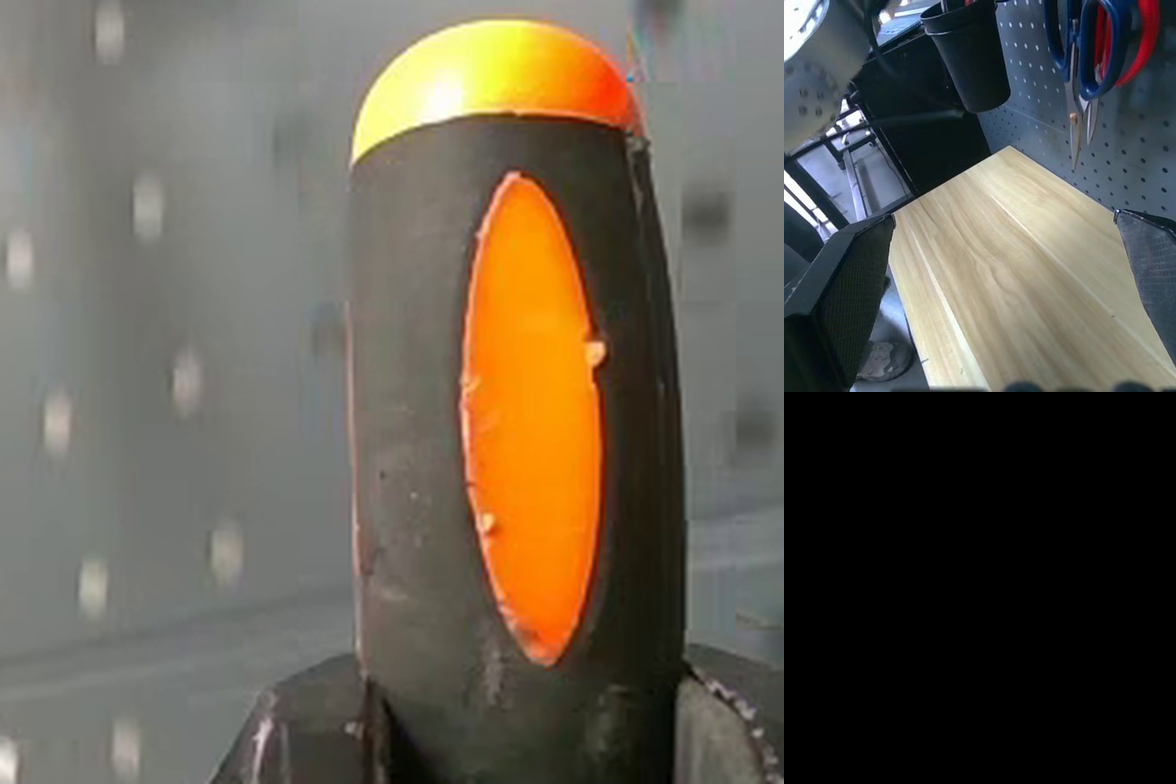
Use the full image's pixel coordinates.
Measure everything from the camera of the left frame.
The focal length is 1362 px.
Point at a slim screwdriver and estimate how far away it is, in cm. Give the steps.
Pixel: (504, 443)
Opposite edges: (379, 689), (680, 680)
Apparent span = √((680 - 379)² + (689 - 680)²) = 301 px
Real span ≈ 2.0 cm
Distance from the camera = focal length × real span / apparent span = 1362 × 2.0 / 301 = 9.0 cm
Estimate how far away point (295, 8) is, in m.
0.176
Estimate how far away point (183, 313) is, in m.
0.187
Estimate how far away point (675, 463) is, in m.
0.091
